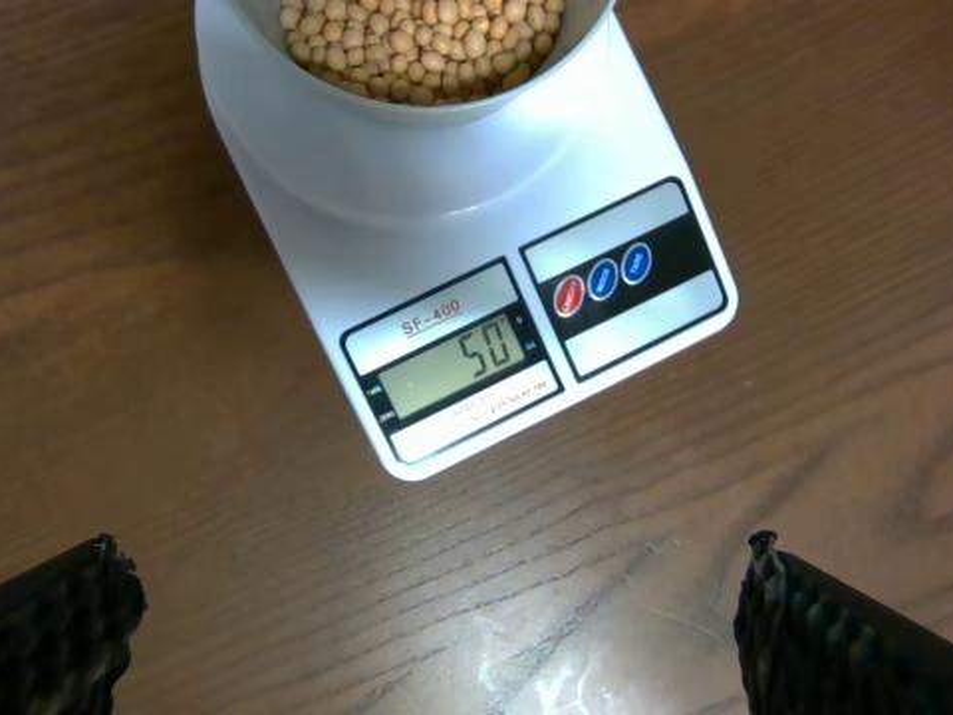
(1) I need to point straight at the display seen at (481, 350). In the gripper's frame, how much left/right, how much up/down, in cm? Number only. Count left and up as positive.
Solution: [-1.4, -3.0]
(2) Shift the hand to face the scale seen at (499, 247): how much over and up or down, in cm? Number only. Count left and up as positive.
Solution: [-2.0, 0.5]
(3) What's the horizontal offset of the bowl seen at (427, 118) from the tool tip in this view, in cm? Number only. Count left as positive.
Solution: 0.4
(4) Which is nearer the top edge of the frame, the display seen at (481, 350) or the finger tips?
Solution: the display seen at (481, 350)
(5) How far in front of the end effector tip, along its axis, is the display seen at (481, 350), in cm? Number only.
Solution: 14.4
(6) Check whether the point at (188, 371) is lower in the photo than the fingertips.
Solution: no
